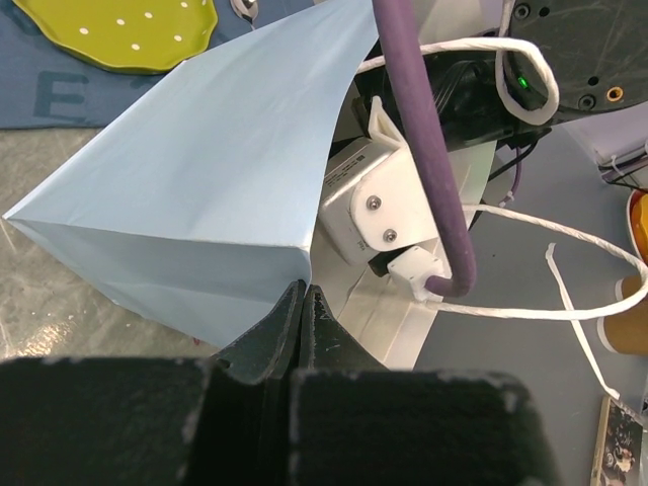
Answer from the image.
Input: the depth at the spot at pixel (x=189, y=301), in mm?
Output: 209
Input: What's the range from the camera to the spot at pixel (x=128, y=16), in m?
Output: 0.421
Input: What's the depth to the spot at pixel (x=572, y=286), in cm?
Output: 59.8
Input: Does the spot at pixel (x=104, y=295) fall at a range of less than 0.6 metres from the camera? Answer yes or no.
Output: Yes
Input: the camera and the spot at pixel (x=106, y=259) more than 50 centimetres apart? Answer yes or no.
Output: No
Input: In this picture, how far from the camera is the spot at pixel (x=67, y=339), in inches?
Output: 12.6
